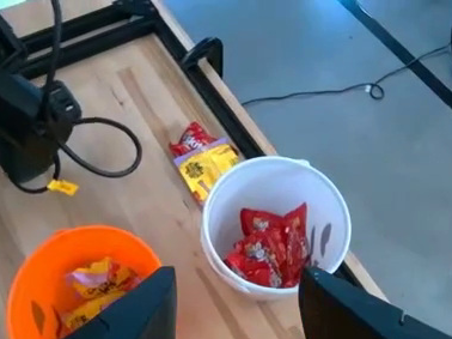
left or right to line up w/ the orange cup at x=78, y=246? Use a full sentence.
The lateral correction needed for the orange cup at x=78, y=246 is to the left.
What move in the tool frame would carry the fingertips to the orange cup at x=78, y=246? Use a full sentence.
The fingertips will meet the orange cup at x=78, y=246 after a gripper-frame move of 14.2cm to the left, 11.2cm down and 26.3cm forward.
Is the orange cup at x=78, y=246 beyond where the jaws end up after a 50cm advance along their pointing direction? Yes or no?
No
